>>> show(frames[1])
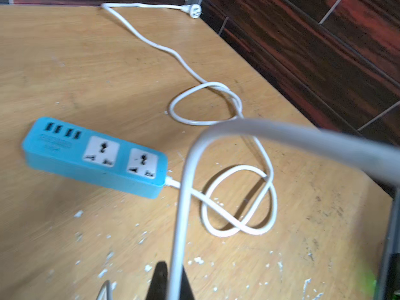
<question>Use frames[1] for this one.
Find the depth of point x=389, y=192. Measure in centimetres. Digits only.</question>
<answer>57.2</answer>
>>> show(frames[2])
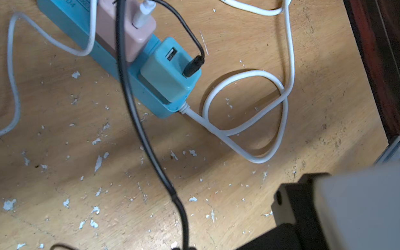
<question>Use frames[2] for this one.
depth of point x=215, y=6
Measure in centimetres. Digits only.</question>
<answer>30.3</answer>
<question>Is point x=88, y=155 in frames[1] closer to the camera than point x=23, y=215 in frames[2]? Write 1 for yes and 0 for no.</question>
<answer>0</answer>
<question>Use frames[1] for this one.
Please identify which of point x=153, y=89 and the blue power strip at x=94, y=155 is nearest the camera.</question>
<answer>blue power strip at x=94, y=155</answer>
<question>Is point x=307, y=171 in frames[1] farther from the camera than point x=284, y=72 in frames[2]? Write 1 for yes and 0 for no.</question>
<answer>1</answer>
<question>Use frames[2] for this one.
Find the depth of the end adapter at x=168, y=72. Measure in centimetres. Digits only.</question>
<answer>16.8</answer>
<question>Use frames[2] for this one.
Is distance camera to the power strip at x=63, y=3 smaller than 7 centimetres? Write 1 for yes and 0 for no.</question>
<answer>0</answer>
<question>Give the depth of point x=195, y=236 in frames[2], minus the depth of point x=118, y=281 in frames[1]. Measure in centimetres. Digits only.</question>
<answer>4.2</answer>
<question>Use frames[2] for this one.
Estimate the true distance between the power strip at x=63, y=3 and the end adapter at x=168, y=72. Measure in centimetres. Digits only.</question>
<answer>10.5</answer>
